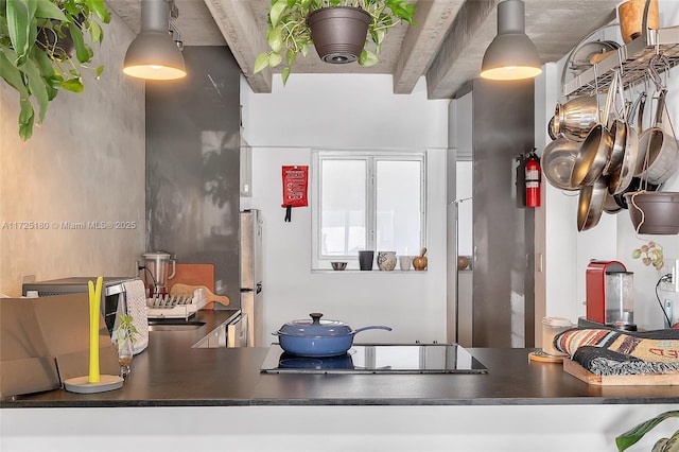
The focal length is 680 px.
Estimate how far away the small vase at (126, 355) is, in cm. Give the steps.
Edges: (124, 339), (126, 377)
True size ≈ 13.5 cm
Size in pixels = √((126 - 124)² + (377 - 339)²) = 38 px
Depth = focal length × true size / size in pixels = 680 × 13.5 / 38 = 241.6 cm
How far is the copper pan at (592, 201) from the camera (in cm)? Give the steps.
Edges: (603, 177), (579, 231)
True size ≈ 27.5 cm
Size in pixels = √((603 - 579)² + (231 - 177)²) = 59 px
Depth = focal length × true size / size in pixels = 680 × 27.5 / 59 = 316.9 cm
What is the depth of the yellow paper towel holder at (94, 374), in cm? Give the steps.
Edges: (88, 280), (111, 390)
True size ≈ 37.0 cm
Size in pixels = √((111 - 88)² + (390 - 280)²) = 112 px
Depth = focal length × true size / size in pixels = 680 × 37.0 / 112 = 224.6 cm
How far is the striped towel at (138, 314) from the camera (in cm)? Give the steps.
Edges: (136, 278), (133, 354)
True size ≈ 34.1 cm
Size in pixels = √((136 - 133)² + (354 - 278)²) = 76 px
Depth = focal length × true size / size in pixels = 680 × 34.1 / 76 = 305.1 cm
